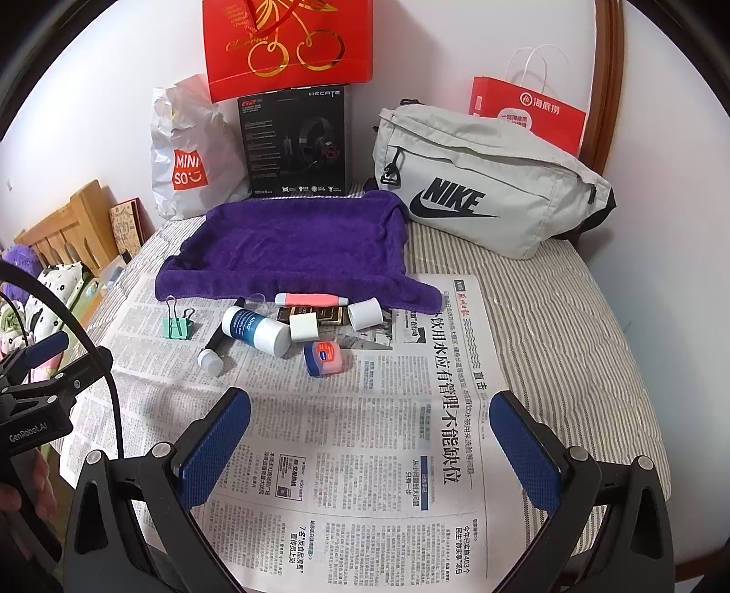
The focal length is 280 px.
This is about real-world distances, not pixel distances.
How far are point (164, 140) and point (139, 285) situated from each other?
29.0 centimetres

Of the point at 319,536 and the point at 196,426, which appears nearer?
the point at 196,426

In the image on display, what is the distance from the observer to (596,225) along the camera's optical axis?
405 millimetres

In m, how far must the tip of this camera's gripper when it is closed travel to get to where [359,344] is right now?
0.170

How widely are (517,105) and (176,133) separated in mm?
609

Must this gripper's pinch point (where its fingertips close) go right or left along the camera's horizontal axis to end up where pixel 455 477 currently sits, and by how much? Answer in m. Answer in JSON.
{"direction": "right", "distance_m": 0.071}

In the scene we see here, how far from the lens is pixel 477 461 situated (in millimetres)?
210

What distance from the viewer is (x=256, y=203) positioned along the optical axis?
45.9cm

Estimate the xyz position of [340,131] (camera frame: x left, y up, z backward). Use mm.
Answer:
(56, 328, -440)

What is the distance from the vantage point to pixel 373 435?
22.8 cm

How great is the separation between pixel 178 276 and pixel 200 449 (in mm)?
352

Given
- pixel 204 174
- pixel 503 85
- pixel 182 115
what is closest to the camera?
pixel 182 115

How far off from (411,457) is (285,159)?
1.777 feet

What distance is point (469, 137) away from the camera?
14.37 inches

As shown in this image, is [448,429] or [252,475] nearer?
[252,475]

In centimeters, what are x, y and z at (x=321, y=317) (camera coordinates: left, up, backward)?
(5.5, -0.8, -31.2)

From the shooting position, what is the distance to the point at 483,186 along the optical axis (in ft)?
1.192

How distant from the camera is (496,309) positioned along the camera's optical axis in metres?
0.336

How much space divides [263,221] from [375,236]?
0.208 metres

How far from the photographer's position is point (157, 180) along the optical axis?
0.429 m

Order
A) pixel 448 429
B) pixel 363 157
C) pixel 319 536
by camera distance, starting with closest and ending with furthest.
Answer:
pixel 319 536, pixel 448 429, pixel 363 157

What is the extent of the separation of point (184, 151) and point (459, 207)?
495 millimetres

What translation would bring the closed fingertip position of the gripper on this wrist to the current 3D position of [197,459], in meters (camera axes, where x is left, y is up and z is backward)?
(0.052, -0.007, 0.066)

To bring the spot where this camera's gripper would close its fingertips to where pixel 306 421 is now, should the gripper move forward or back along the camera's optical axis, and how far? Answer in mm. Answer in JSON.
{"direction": "forward", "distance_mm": 105}

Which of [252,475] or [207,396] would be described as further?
[207,396]

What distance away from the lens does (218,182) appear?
0.463 metres

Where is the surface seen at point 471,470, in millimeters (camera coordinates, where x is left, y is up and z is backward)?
(-88, -139, -206)
